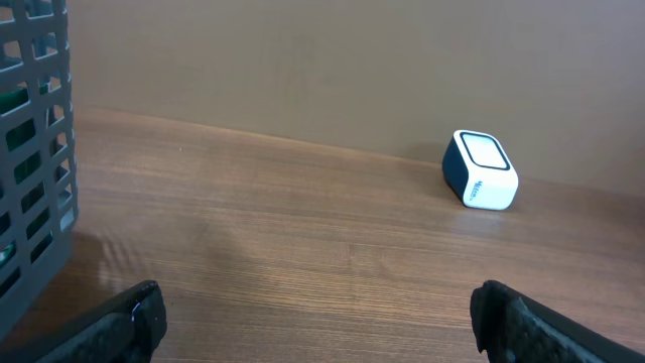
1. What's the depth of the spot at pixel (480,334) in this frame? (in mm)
95 millimetres
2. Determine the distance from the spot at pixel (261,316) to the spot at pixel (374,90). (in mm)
440 millimetres
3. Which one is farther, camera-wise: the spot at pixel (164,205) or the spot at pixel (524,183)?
The spot at pixel (524,183)
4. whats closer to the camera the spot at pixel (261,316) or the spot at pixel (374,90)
The spot at pixel (261,316)
